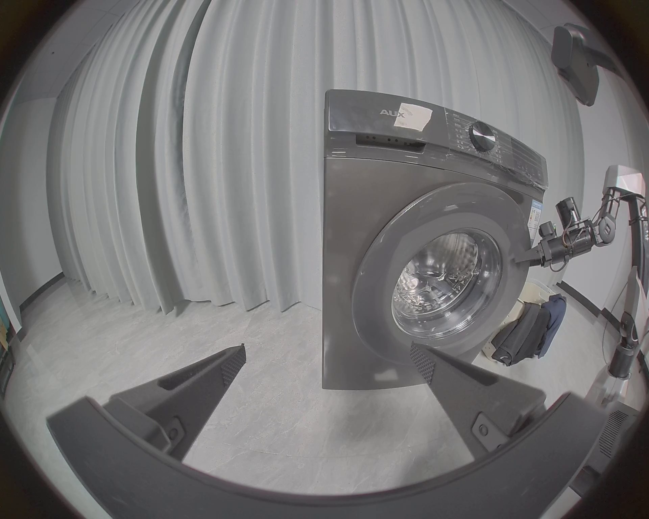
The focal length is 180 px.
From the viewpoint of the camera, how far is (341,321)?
0.396 metres

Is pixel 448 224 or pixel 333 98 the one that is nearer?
pixel 333 98

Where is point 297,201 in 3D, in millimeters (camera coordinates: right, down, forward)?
(-121, -267, 791)

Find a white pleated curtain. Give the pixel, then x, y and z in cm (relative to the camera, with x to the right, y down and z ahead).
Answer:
(203, 168), at (-58.6, -44.4, 70.3)

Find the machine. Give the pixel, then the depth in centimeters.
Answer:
(379, 270), 31.1 centimeters

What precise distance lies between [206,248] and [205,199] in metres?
0.256

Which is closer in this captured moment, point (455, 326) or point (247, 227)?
point (455, 326)

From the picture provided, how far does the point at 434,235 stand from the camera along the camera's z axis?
0.958ft

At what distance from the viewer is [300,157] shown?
0.712 metres

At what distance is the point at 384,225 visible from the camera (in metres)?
0.306

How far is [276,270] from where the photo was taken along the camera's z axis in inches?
34.52

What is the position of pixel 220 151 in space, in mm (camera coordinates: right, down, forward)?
(-473, -496, 661)

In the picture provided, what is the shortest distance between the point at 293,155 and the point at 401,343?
824 mm

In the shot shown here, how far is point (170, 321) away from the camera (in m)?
0.798

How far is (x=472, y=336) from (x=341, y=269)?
0.427m

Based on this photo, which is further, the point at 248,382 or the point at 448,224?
the point at 248,382

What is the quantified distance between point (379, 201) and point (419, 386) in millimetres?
701

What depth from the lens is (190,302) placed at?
974mm

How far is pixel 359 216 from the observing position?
0.301 metres
